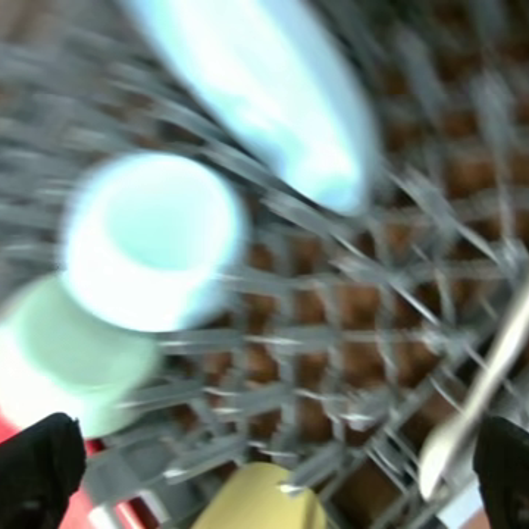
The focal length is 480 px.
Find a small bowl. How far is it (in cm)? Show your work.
Location: (155, 234)
Edge pixels: (125, 326), (181, 157)
Size in pixels = sqrt((181 - 125)^2 + (326 - 157)^2) = 178 px
Real size ≈ 11.2 cm
Depth = focal length * real size / size in pixels = 480 * 11.2 / 178 = 30.2 cm
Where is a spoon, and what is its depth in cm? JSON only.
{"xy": [448, 435], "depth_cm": 26.4}
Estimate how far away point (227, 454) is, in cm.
33.3
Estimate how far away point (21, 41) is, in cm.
41.7
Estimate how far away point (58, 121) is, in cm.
43.7
